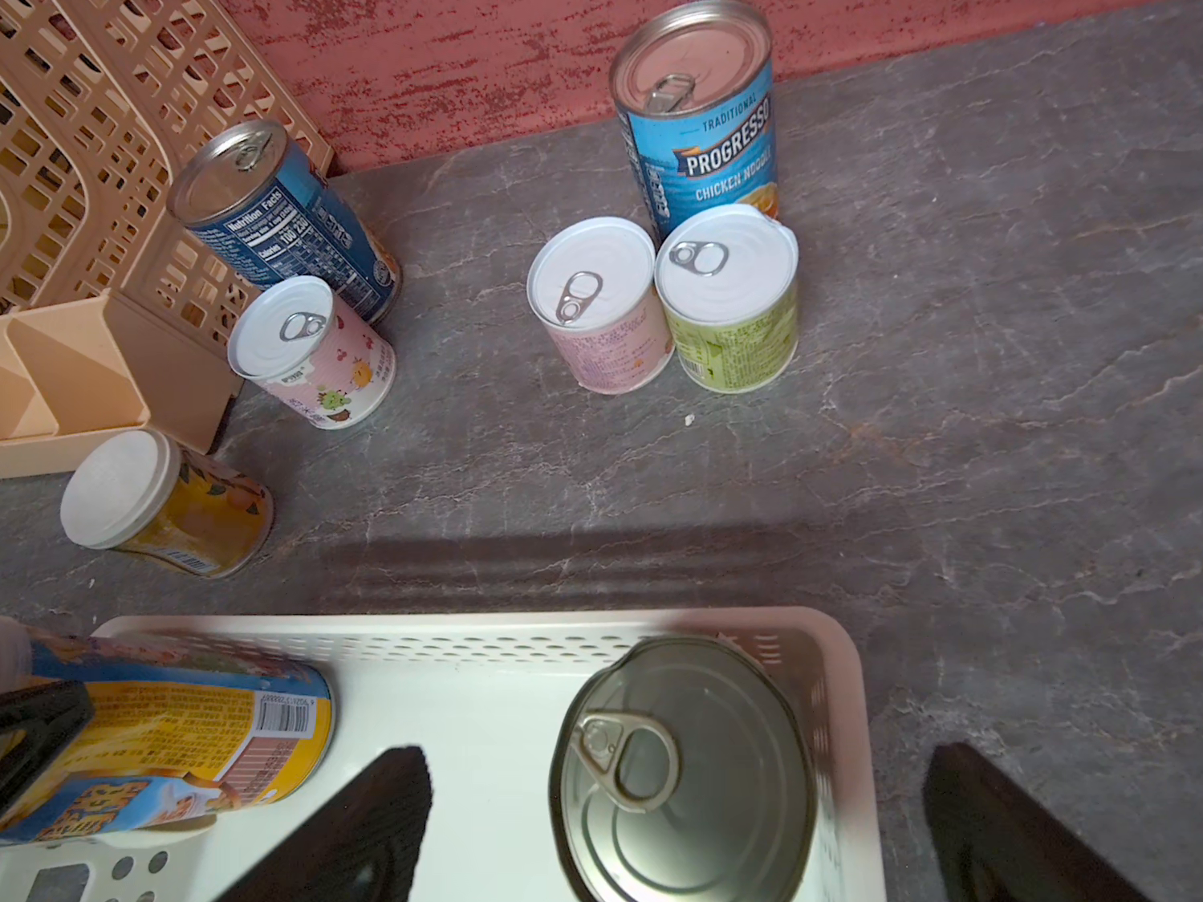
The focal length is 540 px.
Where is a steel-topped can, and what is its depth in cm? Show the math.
Position in the image: (252, 198)
Edge pixels: (248, 279), (330, 190)
Size in pixels = sqrt((330 - 248)**2 + (279 - 190)**2) = 121 px
Actual size ~ 7.7 cm
Depth = focal length * actual size / size in pixels = 540 * 7.7 / 121 = 34.4 cm
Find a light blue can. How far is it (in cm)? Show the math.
Position in the image: (696, 62)
Edge pixels: (622, 131), (771, 102)
Size in pixels = sqrt((771 - 622)**2 + (131 - 102)**2) = 152 px
Actual size ~ 7.8 cm
Depth = focal length * actual size / size in pixels = 540 * 7.8 / 152 = 27.7 cm
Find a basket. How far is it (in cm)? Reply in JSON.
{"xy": [465, 687], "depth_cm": 28.3}
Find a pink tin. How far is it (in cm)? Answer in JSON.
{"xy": [305, 349], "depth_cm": 33.2}
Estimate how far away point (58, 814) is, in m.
0.181
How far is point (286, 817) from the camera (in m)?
0.276
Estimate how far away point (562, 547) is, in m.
0.307
